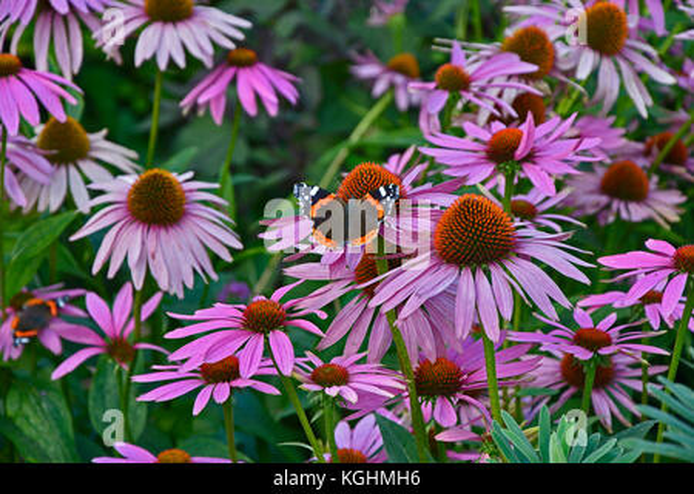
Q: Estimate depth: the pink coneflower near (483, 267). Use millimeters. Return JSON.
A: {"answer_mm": 591}
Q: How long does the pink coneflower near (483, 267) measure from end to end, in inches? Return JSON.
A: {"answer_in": 3.6}
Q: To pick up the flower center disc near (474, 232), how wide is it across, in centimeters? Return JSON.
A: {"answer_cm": 3.5}
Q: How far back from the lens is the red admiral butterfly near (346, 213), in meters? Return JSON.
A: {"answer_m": 0.585}
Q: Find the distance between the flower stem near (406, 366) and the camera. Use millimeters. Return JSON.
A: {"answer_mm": 583}
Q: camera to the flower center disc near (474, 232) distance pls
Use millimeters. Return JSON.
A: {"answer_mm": 587}
